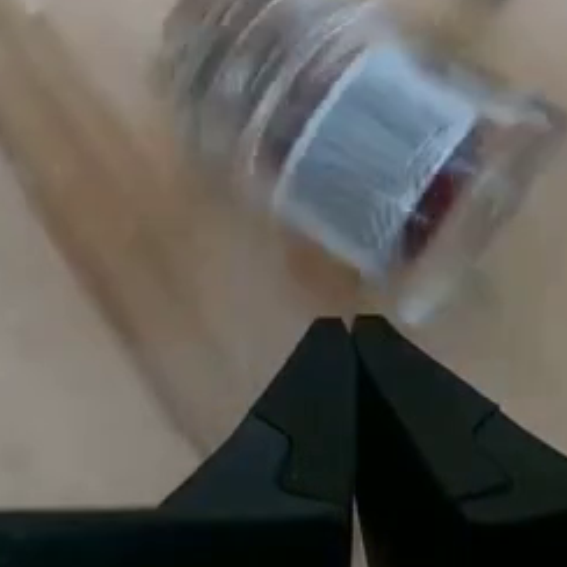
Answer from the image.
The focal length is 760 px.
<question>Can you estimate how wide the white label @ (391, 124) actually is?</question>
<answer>1.9 cm</answer>
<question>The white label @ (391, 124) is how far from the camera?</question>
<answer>10.4 cm</answer>
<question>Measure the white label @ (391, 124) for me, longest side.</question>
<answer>2.9 cm</answer>
